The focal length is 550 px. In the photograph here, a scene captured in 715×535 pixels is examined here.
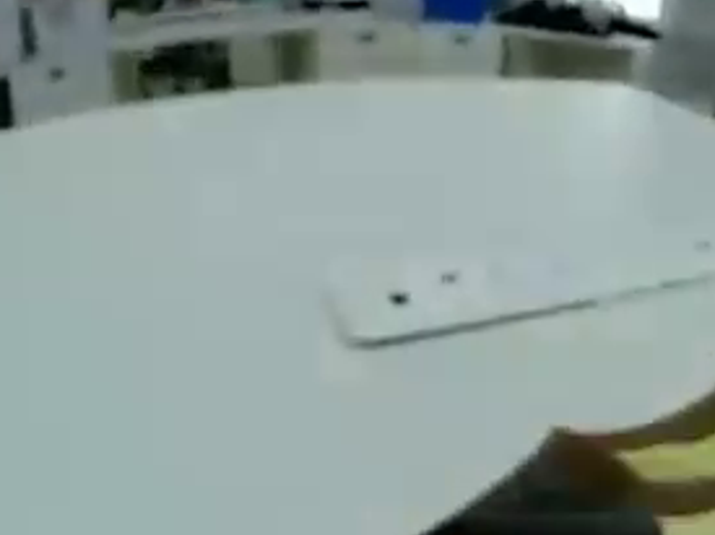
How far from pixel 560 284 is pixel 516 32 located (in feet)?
7.28

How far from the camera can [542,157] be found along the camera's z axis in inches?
18.71

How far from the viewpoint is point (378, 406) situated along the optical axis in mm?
201

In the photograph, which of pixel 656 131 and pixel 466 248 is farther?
pixel 656 131

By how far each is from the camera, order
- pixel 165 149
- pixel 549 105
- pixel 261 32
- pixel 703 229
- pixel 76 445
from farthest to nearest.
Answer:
pixel 261 32
pixel 549 105
pixel 165 149
pixel 703 229
pixel 76 445

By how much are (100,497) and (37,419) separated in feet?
0.18

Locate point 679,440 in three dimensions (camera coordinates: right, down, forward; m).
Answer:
(0.116, 0.060, 0.168)

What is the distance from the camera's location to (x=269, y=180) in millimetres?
411

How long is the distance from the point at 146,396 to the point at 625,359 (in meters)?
0.20

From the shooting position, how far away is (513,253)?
308 millimetres

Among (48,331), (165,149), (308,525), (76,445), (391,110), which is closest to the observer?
(308,525)

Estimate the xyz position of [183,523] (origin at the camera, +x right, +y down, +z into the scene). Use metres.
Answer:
(-0.055, 0.078, 0.153)

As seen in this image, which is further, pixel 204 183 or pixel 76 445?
pixel 204 183

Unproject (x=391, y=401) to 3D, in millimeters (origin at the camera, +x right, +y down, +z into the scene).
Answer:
(13, 50, 203)

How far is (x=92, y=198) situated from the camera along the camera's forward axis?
0.40 metres

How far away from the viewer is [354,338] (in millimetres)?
238

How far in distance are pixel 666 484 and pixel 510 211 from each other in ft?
0.79

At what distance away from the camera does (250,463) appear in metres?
0.18

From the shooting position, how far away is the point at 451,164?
44.1 cm

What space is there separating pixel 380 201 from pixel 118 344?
7.91 inches

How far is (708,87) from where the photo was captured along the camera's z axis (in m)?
2.05

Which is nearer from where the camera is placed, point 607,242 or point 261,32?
point 607,242

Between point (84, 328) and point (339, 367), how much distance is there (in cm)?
12.8
